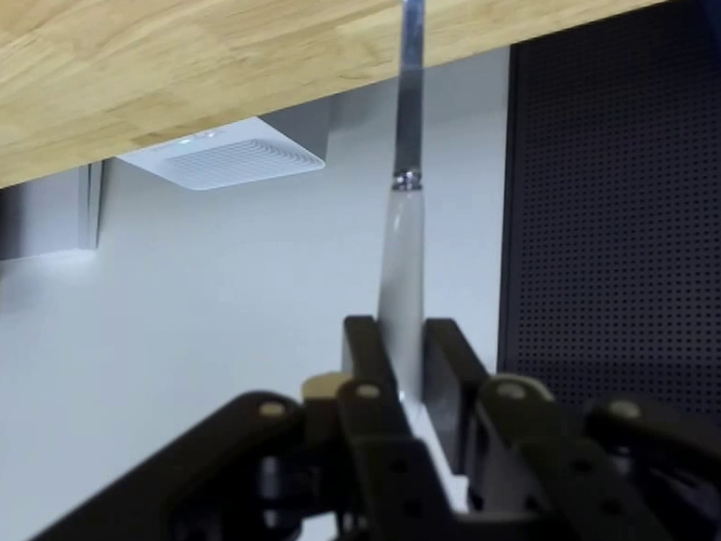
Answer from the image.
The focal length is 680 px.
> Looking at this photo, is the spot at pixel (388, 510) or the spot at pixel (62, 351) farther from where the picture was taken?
The spot at pixel (62, 351)
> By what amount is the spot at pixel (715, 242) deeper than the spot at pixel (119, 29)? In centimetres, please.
41.6 cm
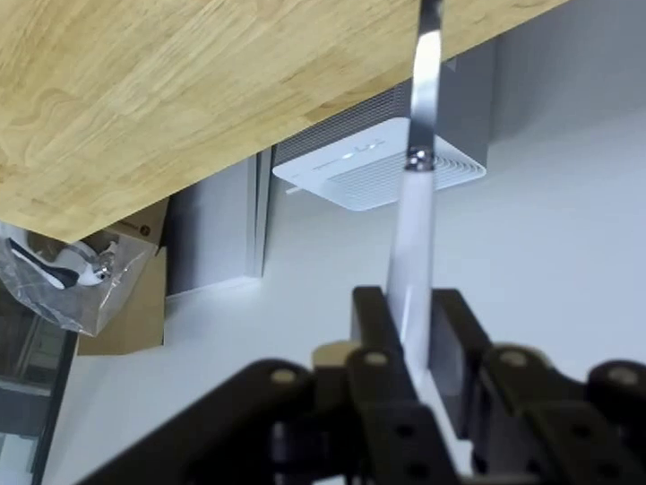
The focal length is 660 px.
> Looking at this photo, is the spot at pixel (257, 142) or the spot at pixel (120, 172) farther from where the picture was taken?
The spot at pixel (120, 172)
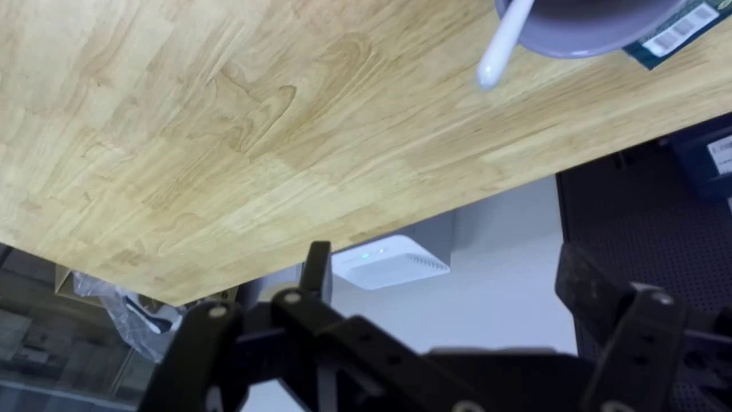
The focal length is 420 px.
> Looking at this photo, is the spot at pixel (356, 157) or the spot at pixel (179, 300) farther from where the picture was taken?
The spot at pixel (179, 300)
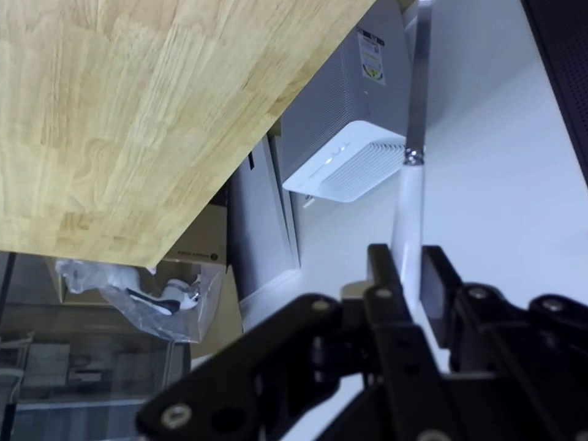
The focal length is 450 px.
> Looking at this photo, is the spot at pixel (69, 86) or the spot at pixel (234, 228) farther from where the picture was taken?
The spot at pixel (234, 228)
